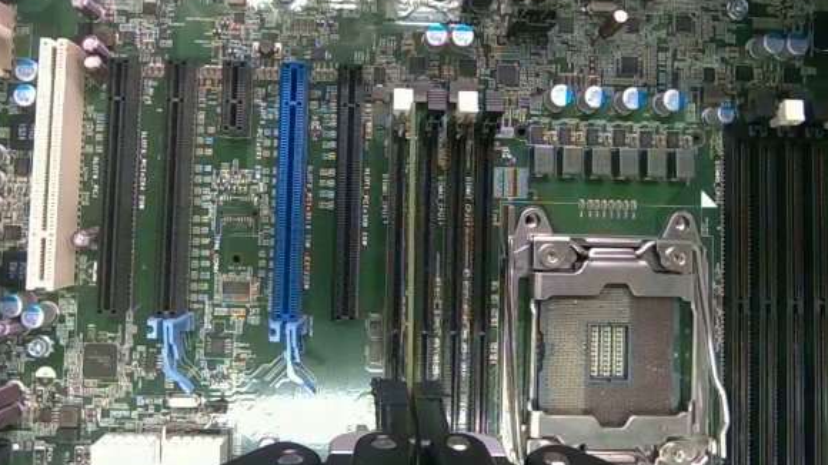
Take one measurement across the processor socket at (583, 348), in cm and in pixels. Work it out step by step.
Actual size ≈ 7.8 cm
Endpoints: (502, 346), (713, 352)
Apparent size = √((713 - 502)² + (352 - 346)²) = 211 px
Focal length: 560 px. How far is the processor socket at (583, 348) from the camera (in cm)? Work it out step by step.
Distance from the camera = focal length · actual size / apparent size = 560 · 7.8 / 211 = 20.7 cm
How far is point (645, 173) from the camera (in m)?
0.206
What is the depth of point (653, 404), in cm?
20.3
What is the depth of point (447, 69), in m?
0.210
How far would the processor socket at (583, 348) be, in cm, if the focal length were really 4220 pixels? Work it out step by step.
Distance from the camera = focal length · actual size / apparent size = 4220 · 7.8 / 211 = 156.0 cm
